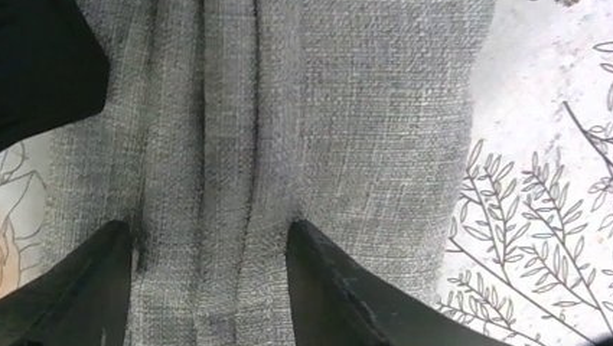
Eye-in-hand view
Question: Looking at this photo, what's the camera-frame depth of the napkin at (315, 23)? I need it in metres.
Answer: 0.142 metres

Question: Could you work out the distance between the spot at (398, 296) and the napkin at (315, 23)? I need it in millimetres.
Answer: 68 millimetres

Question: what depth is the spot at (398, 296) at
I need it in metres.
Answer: 0.101 metres

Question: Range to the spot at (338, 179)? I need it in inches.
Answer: 6.0 inches

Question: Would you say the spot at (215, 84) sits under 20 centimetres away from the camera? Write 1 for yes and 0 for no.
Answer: 1

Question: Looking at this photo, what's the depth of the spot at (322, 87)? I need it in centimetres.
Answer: 14.5 centimetres

